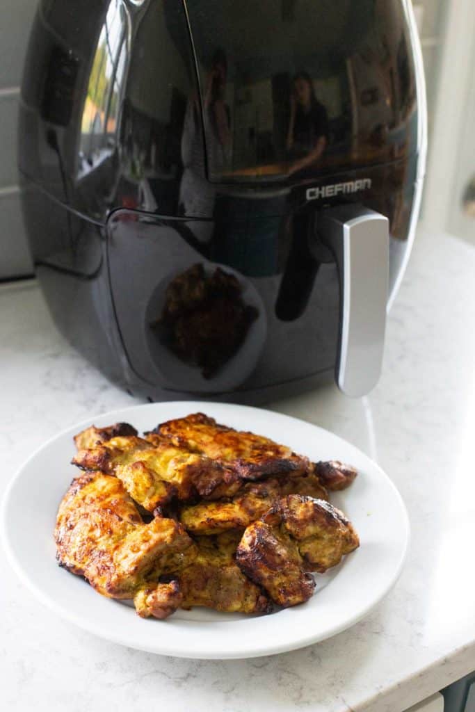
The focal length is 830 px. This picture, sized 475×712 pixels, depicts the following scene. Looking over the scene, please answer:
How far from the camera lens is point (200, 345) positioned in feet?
2.22

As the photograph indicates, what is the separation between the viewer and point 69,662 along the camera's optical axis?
495mm

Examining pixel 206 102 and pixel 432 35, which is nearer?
pixel 206 102

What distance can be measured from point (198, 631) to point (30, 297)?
1.84 ft

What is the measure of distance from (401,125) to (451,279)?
15.2 inches

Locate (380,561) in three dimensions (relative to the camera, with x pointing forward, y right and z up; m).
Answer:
(0.52, 0.09, -0.13)

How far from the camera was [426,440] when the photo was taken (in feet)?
2.36

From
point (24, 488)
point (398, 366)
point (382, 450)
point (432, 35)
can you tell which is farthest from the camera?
point (432, 35)

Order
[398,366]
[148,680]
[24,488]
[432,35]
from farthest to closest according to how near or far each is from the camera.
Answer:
[432,35]
[398,366]
[24,488]
[148,680]

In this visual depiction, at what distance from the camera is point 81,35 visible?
63 centimetres

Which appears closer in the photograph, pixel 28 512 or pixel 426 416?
pixel 28 512

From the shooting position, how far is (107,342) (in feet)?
2.34

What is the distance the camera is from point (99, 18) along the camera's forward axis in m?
0.61

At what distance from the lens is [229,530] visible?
0.53 meters

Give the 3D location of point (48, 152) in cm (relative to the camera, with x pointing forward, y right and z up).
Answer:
(68, -16, 17)

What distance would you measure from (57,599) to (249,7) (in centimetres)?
41

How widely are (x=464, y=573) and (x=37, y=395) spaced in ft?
1.35

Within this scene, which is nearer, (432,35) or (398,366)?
(398,366)

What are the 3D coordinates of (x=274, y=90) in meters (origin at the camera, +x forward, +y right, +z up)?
(0.59, 0.03, 0.19)

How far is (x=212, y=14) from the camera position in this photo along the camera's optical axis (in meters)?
0.57

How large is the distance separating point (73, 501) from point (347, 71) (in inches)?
14.4

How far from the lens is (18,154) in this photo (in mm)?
750

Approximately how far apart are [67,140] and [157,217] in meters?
0.10
